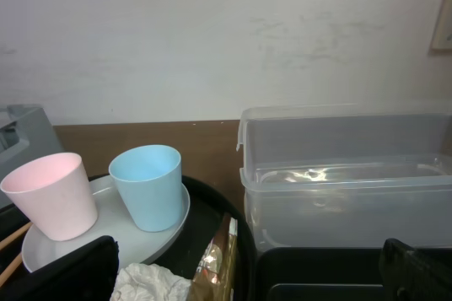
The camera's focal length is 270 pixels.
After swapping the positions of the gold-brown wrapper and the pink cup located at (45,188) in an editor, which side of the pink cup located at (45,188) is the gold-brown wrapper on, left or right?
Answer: left
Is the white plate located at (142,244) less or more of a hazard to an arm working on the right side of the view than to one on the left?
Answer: less
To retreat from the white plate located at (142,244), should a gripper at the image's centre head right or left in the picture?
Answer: right
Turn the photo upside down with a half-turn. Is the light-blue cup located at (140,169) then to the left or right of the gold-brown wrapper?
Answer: right
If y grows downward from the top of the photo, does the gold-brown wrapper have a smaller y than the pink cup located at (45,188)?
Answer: no
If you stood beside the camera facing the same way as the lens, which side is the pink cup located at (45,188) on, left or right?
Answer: left
